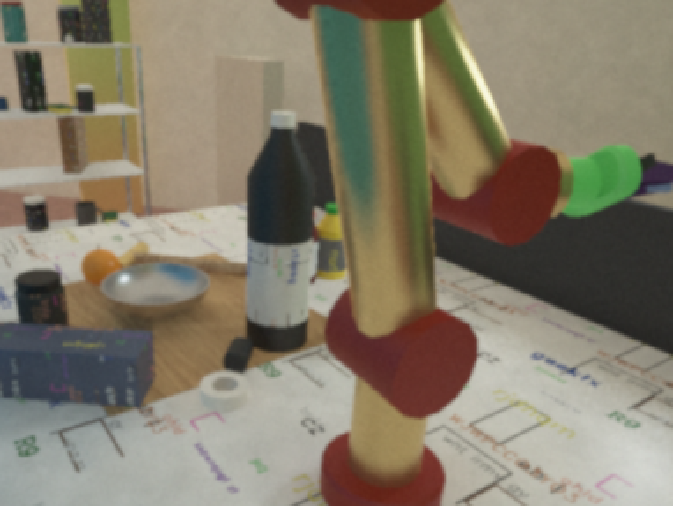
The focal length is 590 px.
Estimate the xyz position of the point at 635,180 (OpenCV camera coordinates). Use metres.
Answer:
(0.274, -0.064, 0.583)

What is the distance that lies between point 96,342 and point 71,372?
0.043 meters

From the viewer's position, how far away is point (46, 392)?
63.8 cm

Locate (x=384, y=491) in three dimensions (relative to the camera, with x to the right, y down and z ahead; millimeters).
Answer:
(42, 213, 513)

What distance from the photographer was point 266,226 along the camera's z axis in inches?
28.82

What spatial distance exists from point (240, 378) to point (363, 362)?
0.268 metres

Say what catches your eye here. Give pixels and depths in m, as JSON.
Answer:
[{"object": "box", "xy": [60, 364], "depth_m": 0.626}, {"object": "bottle", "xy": [330, 245], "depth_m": 1.031}]

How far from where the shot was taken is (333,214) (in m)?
1.026

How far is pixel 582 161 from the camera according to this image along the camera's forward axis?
23.56 inches

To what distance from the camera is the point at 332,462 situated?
0.542 metres

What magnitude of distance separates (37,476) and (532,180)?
53.8cm

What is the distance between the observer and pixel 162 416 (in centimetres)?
63.9

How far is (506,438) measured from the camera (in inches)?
25.95

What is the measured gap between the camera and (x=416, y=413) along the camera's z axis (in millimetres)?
473
